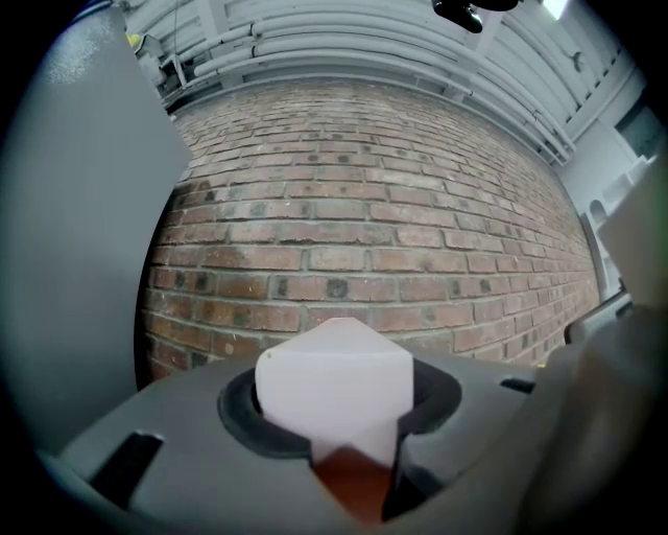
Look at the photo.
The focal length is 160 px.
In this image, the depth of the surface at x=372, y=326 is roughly 270 mm.
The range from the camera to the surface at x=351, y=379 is 70 mm.
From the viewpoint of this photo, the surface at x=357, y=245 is 314 mm away.
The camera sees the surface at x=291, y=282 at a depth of 287 mm.
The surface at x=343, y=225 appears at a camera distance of 325 mm.
